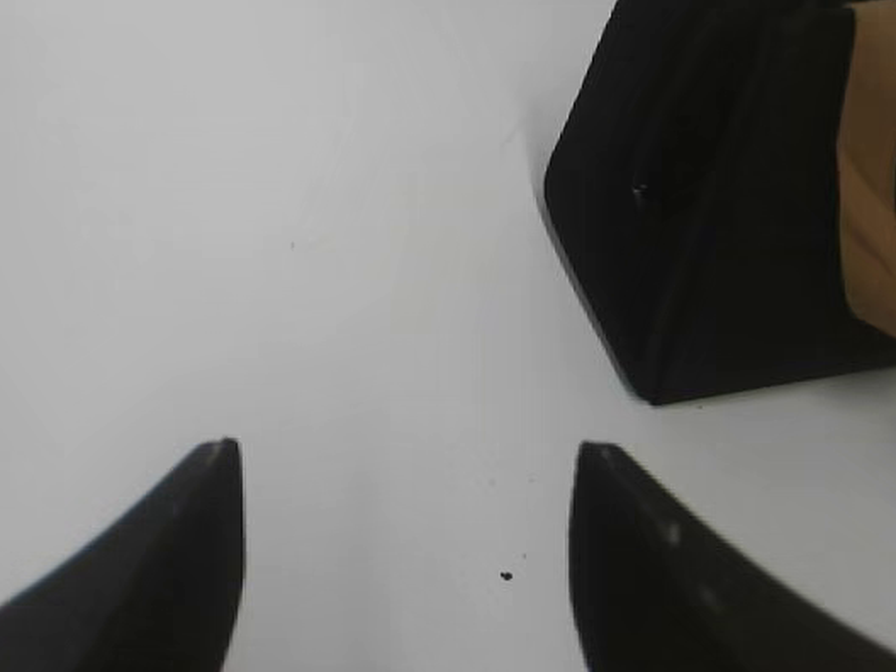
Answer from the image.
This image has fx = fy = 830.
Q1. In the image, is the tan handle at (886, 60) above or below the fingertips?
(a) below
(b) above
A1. b

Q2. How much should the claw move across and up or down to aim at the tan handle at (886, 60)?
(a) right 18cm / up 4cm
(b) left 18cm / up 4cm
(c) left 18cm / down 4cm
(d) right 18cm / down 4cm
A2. a

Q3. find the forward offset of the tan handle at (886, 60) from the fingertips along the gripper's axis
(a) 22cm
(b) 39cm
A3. a

